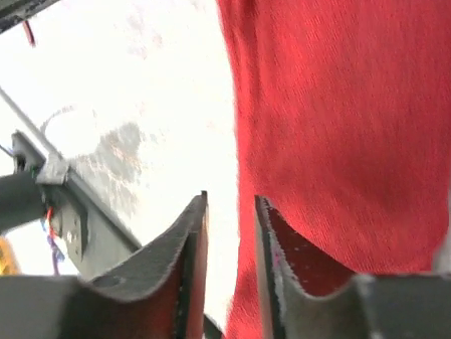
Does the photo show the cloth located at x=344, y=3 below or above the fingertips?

Above.

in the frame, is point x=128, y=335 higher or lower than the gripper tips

Lower.

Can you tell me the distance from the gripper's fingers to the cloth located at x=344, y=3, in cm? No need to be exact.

8 centimetres.

